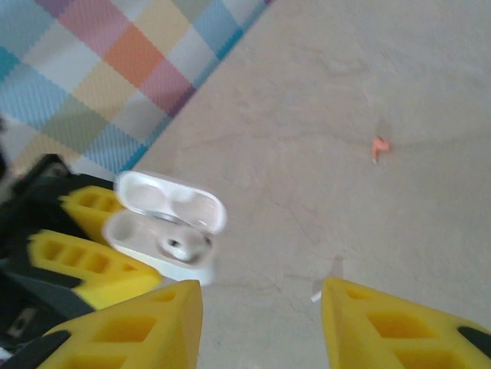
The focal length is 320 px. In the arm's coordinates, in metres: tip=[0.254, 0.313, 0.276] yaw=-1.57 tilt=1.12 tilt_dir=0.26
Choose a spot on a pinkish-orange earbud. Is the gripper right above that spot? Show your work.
Pinkish-orange earbud: at (379, 147)
Where the gripper would land: (399, 356)
Gap right in the picture ≈ 0.033 m, ignoring height (the point only appears left of the landing spot because of the viewpoint)
Gap up in the picture ≈ 0.219 m
Picture right, in the arm's axes = (cos(yaw), sin(yaw)) = (cos(-1.57), sin(-1.57)) = (0.001, -1.000)
Picture up, in the arm's axes = (-sin(yaw), cos(yaw)) = (1.000, 0.001)
Move = gap right × picture right + gap up × picture up = 0.033 × (0.001, -1.000) + 0.219 × (1.000, 0.001) = (0.219, -0.033) m
Goal = tip + move = (0.254, 0.313) + (0.219, -0.033) = (0.473, 0.280) m
Length of the move = √(0.219² + (-0.033)²) = 0.221 m
Lined up (within 0.02 m)? 0.221 ≥ 0.02, so no
